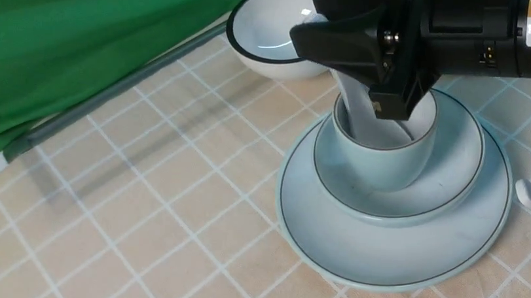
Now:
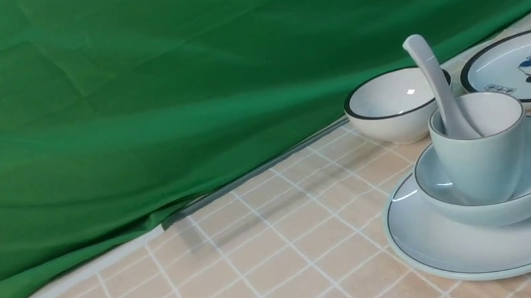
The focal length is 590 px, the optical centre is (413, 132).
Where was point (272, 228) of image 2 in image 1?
[142, 179]
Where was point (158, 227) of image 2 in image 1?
out of view
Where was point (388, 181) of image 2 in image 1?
[278, 129]
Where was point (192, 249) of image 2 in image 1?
[47, 197]
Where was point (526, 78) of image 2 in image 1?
hidden
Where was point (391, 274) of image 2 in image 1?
[283, 261]
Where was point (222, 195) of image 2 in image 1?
[76, 120]
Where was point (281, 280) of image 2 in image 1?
[158, 255]
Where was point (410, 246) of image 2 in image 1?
[305, 236]
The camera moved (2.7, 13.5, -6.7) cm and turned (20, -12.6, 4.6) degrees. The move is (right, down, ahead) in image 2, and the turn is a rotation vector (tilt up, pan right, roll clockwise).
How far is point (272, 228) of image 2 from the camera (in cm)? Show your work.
Match in image 1: (142, 179)
Lens distortion: small
Corrected for the turn = (142, 179) rotated by (-20, 12.6, -4.6) degrees = (283, 408)
Shift in y = 408 - 228 = 180 px
Pixels from centre = 408 - 132 = 276 px
Depth = (focal length · move down - pixels from centre · move ahead) / shift = (590 · 13.5 - 276 · (-6.7)) / 180 = (7965 - (-1849.2)) / 180 = 9814.2 / 180 = 54.5 cm
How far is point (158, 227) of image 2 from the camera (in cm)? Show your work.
Match in image 1: out of view, so can't triangulate
Depth ≈ 59.9 cm
